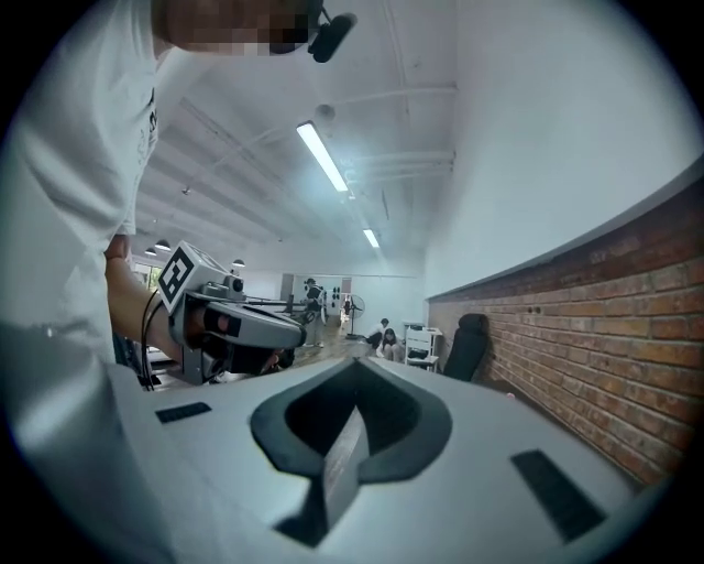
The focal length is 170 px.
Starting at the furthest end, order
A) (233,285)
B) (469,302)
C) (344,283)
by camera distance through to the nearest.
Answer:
1. (344,283)
2. (469,302)
3. (233,285)

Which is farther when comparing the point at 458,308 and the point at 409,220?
the point at 409,220

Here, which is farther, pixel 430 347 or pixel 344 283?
pixel 344 283

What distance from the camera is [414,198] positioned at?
2.750 metres

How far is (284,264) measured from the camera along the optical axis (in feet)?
18.233

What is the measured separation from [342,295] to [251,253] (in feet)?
12.886

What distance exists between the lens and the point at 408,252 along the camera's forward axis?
4961mm

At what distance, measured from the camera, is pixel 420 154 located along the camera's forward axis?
1470mm

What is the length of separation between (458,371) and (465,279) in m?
0.840

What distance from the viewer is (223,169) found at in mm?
2210

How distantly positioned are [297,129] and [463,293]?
2596 millimetres

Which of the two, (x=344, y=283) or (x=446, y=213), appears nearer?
(x=446, y=213)

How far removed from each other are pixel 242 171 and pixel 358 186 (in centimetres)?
215.1

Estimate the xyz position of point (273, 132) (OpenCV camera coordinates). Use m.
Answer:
(-1.048, -1.909, 1.619)

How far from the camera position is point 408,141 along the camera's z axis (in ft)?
5.472

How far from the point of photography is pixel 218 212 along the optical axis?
137.67 inches

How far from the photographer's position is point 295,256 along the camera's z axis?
5.547m

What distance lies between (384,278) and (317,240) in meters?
2.565

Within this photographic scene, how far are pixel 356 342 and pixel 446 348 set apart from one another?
3.089 meters

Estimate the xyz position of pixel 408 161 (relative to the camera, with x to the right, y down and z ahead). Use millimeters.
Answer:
(615, -1321, 1586)

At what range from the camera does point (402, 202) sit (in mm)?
2908

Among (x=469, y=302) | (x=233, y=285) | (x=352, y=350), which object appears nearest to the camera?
(x=233, y=285)

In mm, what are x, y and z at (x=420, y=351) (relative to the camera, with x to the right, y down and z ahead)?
(976, 1060, 2212)
